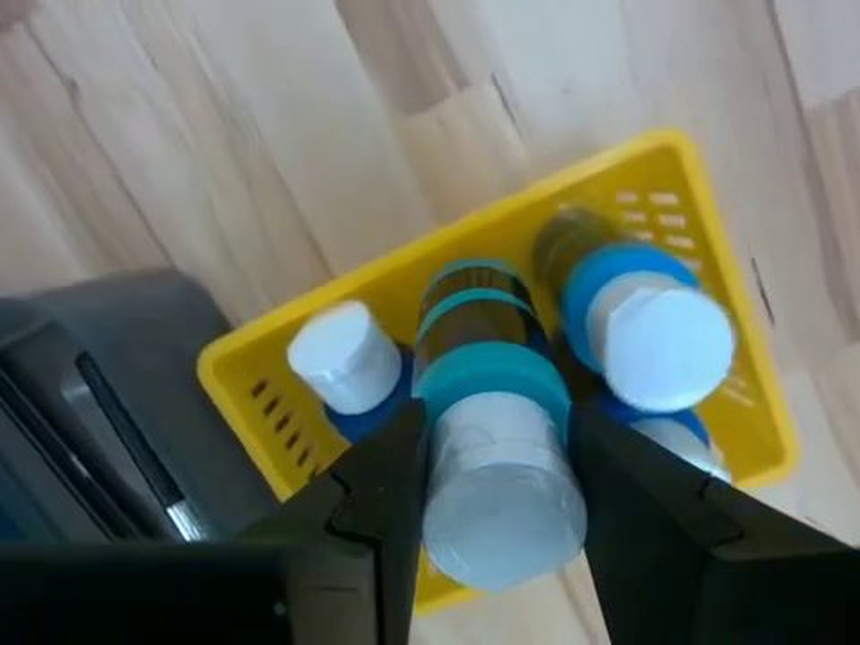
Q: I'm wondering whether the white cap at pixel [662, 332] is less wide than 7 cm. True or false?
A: true
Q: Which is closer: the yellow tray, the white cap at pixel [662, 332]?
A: It's the white cap.
